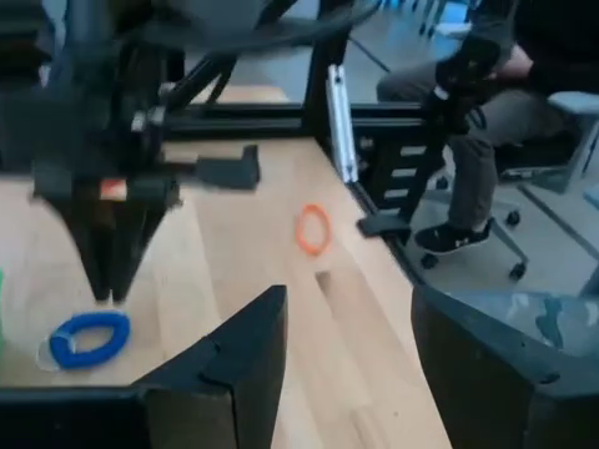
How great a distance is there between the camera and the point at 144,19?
0.206 metres

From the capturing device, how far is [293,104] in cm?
60.2

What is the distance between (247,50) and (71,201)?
0.127m

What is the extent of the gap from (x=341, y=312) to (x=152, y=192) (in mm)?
195

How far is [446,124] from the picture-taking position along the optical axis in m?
0.646

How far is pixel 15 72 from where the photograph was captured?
1.449 feet

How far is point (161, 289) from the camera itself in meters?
0.344

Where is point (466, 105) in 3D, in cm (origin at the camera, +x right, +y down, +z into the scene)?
(26.6, -19.0, 63.4)

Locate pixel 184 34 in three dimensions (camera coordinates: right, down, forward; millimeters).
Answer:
(-57, -95, 203)

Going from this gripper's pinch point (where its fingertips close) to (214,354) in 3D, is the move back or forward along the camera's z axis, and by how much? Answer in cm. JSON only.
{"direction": "back", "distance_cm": 4.1}

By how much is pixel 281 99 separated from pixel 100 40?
1.488ft

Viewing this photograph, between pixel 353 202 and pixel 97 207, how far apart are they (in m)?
0.304

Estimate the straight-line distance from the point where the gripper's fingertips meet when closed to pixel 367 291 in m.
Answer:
0.275

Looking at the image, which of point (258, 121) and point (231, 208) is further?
point (258, 121)

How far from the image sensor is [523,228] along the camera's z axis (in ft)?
6.059

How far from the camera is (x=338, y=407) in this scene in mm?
288

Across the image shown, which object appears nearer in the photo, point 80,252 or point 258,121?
point 80,252

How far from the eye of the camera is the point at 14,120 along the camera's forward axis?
0.594 feet

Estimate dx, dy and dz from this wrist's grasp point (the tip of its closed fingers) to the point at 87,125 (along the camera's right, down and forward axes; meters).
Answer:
(-0.110, -0.065, 0.077)

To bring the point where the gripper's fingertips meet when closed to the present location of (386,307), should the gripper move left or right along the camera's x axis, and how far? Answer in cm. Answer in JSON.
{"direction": "right", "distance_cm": 6.5}

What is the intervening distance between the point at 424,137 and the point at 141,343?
516mm

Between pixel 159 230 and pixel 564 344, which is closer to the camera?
pixel 159 230

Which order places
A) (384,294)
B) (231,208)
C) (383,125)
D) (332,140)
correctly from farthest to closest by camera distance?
(383,125) > (332,140) > (231,208) > (384,294)

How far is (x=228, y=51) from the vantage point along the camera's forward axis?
0.204 m

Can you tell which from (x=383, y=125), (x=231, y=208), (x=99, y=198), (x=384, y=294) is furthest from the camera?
(x=383, y=125)

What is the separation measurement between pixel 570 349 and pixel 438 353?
0.705 meters

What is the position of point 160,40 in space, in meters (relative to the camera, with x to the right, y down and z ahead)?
(-0.071, -0.094, 0.209)
